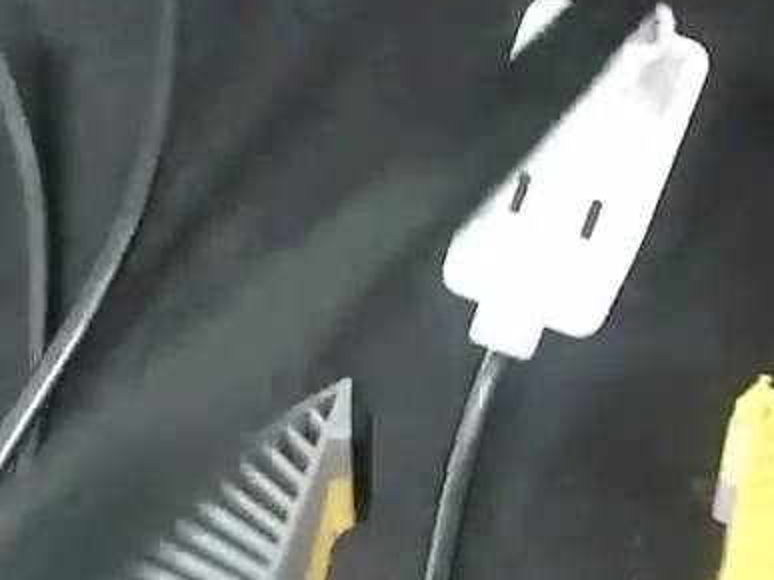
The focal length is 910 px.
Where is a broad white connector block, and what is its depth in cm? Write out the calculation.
Pixel: (545, 255)
Edge pixels: (474, 340), (704, 79)
Span in the image = sqrt((704 - 474)^2 + (340 - 79)^2) = 348 px
Physical span ≈ 6.2 cm
Depth = focal length * physical span / span in the image = 910 * 6.2 / 348 = 16.2 cm
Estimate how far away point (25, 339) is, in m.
0.177
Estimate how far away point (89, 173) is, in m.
0.173
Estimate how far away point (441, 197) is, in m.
0.167
